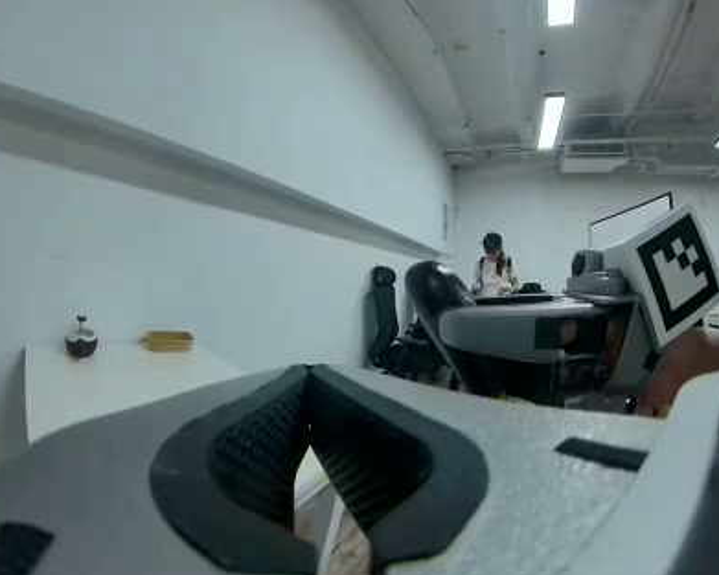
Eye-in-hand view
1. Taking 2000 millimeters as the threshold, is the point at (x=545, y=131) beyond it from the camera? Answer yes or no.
yes
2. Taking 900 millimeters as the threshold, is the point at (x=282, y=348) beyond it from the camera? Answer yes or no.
yes
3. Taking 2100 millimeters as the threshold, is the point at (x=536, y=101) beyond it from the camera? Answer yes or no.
yes
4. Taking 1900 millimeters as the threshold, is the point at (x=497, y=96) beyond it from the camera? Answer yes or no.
yes
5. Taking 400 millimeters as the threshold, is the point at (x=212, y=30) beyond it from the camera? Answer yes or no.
yes
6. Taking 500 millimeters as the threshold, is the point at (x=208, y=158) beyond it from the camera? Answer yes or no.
yes
